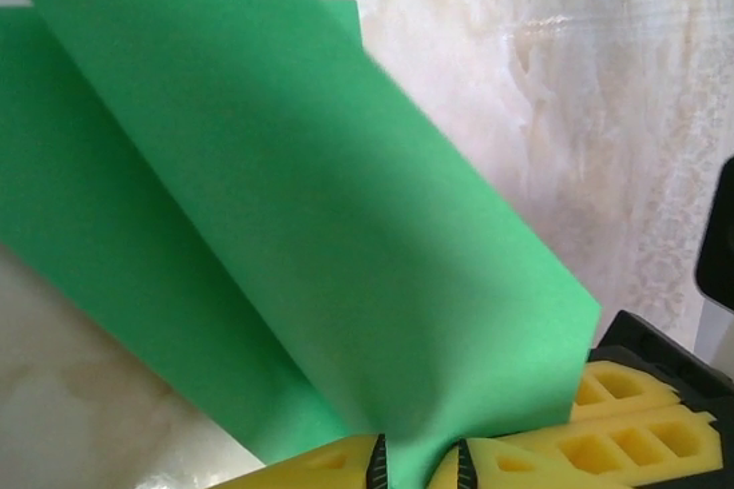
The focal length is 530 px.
1. What's the spacing between the jaw tips and the green sheet at (298, 218)?
4.9 centimeters
